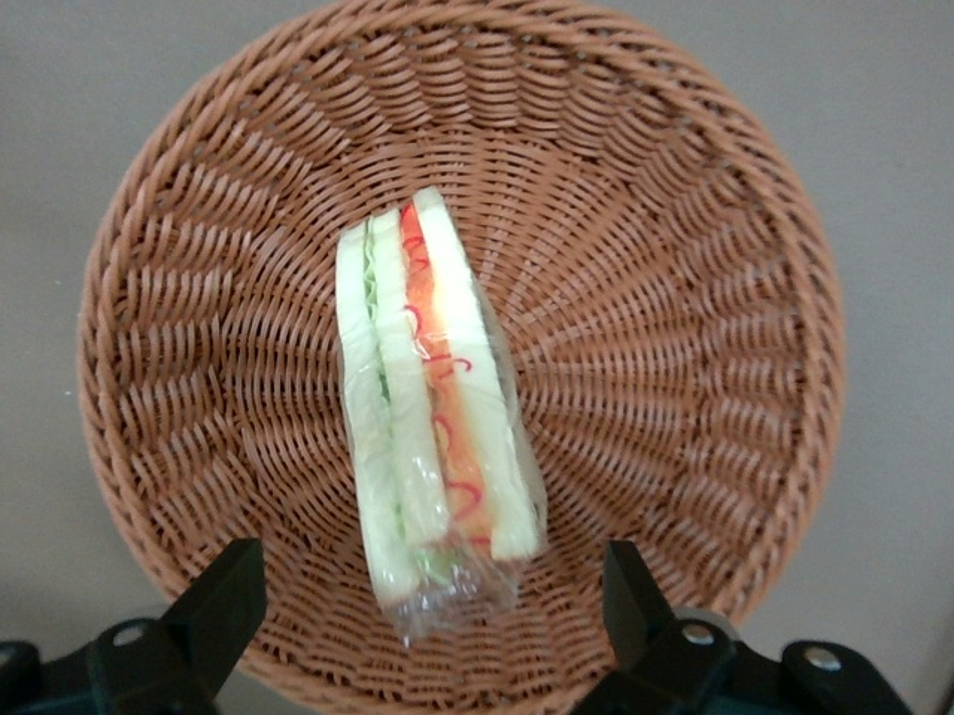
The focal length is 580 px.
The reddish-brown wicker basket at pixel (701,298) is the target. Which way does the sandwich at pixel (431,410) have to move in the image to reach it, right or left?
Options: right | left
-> right
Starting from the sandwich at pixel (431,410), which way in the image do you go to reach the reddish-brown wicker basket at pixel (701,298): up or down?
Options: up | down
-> up
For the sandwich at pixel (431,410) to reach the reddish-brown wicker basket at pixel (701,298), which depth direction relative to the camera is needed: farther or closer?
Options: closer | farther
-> farther
